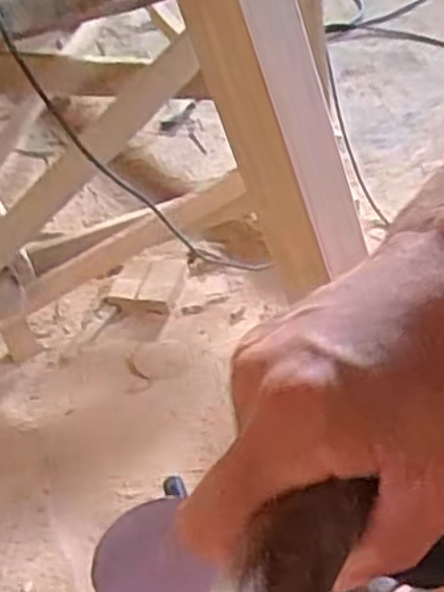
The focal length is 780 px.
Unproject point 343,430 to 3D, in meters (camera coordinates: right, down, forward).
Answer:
(0.034, 0.037, 0.212)

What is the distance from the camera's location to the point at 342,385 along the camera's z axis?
210 millimetres

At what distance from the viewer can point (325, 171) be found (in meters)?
1.167

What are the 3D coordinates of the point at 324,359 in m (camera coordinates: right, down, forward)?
(0.028, 0.018, 0.215)

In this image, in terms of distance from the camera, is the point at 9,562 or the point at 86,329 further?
the point at 86,329

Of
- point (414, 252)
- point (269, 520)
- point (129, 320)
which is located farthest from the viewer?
point (129, 320)

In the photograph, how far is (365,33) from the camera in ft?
6.931

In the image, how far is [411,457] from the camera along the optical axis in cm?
21.8

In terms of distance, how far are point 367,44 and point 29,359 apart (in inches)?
48.24

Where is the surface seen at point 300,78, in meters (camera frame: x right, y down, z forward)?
(0.109, -0.296, 1.091)

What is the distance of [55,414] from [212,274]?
0.405 meters

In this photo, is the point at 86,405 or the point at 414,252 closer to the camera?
the point at 414,252

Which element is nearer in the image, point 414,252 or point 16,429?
point 414,252

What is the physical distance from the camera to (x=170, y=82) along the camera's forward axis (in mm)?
1145

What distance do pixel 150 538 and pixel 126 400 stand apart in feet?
1.264

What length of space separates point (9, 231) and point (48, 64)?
0.249 metres

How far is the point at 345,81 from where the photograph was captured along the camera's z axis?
1932 millimetres

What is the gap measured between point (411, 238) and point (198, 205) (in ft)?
3.681

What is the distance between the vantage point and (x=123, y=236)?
1343 millimetres

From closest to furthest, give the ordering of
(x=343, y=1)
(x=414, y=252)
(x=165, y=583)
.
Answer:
(x=414, y=252) < (x=165, y=583) < (x=343, y=1)

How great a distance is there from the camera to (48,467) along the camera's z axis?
4.099ft

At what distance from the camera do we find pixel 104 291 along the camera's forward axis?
150.9 cm

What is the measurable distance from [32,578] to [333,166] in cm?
73.3
